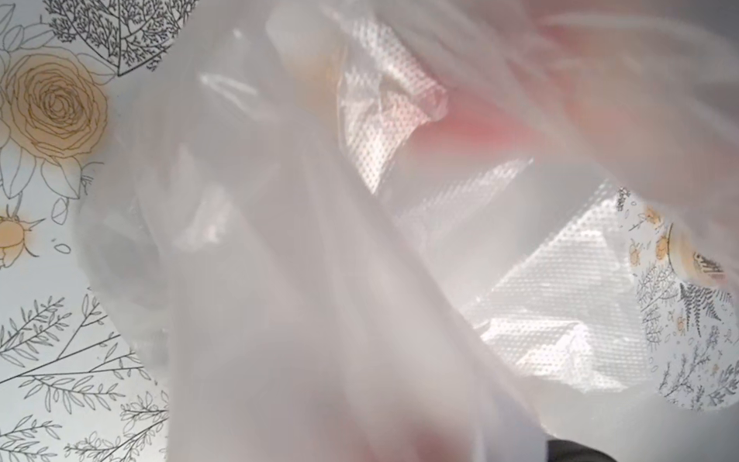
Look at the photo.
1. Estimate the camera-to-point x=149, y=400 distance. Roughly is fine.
23 centimetres
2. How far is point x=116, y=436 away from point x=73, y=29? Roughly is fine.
17 centimetres
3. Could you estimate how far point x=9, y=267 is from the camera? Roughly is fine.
20 centimetres
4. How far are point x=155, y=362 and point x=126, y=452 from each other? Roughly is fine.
4 centimetres
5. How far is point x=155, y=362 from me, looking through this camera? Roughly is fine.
23 centimetres
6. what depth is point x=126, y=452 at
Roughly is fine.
22 centimetres
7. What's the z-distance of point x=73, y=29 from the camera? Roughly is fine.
22 centimetres
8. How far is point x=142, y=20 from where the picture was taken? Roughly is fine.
24 centimetres
